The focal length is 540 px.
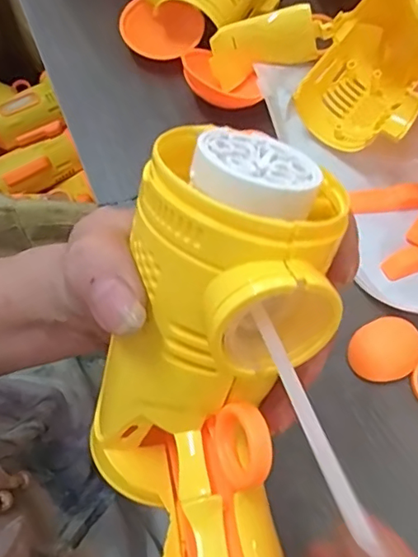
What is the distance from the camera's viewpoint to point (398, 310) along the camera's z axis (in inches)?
12.13

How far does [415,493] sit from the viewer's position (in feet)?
0.914

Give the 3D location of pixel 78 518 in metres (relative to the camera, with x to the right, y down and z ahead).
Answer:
(-0.074, 0.136, 0.296)

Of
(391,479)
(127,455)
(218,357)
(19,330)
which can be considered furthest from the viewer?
(391,479)

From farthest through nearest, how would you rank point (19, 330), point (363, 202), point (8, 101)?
point (8, 101)
point (363, 202)
point (19, 330)

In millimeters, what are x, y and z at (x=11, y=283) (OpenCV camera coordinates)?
(-88, 3, 242)

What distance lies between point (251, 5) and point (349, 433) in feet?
0.926

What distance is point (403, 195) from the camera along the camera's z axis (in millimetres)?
336

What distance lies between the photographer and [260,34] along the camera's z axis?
0.338 metres

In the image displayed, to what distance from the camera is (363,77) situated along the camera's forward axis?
1.159 feet

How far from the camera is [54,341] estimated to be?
0.249 meters

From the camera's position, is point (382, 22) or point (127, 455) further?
point (382, 22)

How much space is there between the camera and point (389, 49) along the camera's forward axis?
35.3 centimetres

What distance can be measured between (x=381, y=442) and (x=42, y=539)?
0.609ft

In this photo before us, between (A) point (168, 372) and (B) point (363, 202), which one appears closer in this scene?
(A) point (168, 372)

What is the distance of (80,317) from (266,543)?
0.391 feet

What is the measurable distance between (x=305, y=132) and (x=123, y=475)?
0.257 meters

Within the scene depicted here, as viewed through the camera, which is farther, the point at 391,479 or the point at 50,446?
the point at 50,446

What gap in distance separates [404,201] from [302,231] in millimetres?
230

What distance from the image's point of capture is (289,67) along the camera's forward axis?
0.353 metres

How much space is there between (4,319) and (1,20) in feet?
1.813

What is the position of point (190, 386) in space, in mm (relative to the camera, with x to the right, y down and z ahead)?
(-5, 32, 155)

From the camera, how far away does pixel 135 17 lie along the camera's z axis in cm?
37.5
